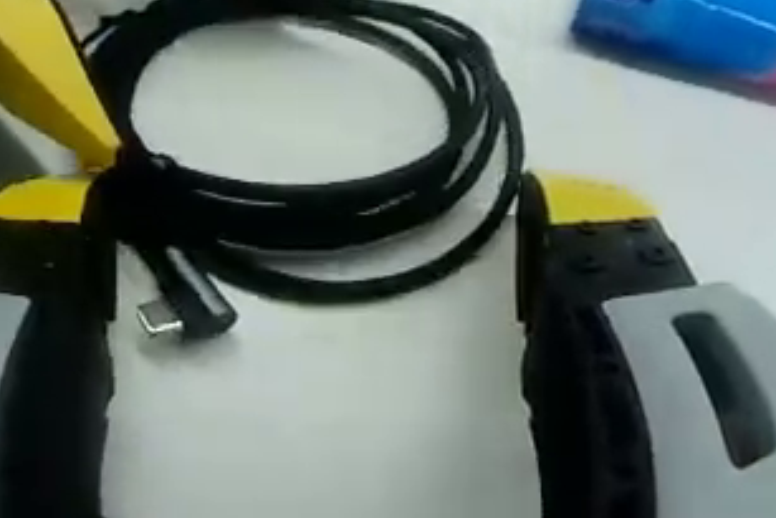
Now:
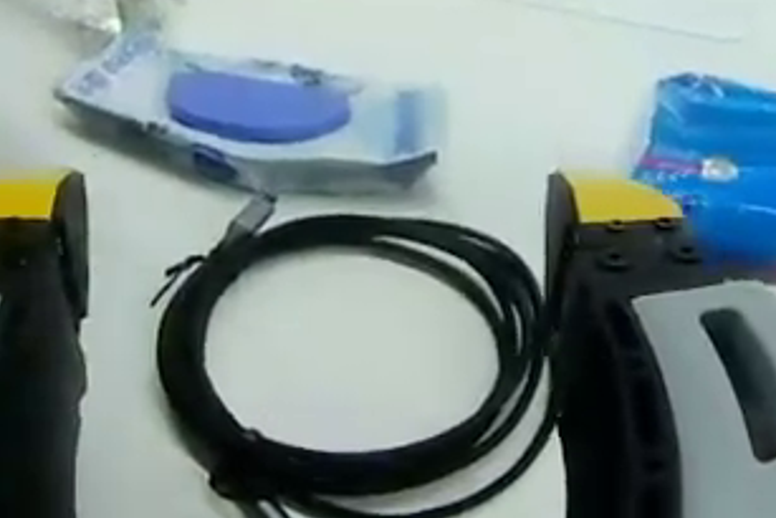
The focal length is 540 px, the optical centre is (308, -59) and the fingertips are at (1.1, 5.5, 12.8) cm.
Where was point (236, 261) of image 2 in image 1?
[176, 22]
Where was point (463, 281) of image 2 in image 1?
[413, 53]
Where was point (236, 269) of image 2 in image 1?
[175, 30]
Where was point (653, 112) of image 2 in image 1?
out of view
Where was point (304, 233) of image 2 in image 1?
[251, 5]
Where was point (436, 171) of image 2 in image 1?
out of view
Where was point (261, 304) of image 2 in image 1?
[200, 67]
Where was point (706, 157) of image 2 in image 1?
out of view
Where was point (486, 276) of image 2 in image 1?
[438, 48]
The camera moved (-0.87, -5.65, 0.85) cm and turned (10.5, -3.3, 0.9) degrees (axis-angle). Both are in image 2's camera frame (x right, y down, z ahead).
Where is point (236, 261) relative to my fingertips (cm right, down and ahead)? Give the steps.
In image 1: (176, 22)
Lens distortion: too large to triangulate
Depth: about 17.3 cm
Right of the camera: about -2.7 cm
Down from the camera: about 11.9 cm
From the fingertips = (right, down, depth) - fingertips = (-2.7, 11.9, 17.3) - (1.1, 5.5, 12.8) = (-3.8, 6.4, 4.5) cm
If I closed now, would that point be between the fingertips? no
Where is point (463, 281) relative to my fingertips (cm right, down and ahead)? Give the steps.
In image 1: (413, 53)
Lens distortion: too large to triangulate
Depth: about 17.2 cm
Right of the camera: about 6.0 cm
Down from the camera: about 13.2 cm
From the fingertips = (right, down, depth) - fingertips = (6.0, 13.2, 17.2) - (1.1, 5.5, 12.8) = (4.9, 7.7, 4.4) cm
If I closed now, would that point be between the fingertips? no
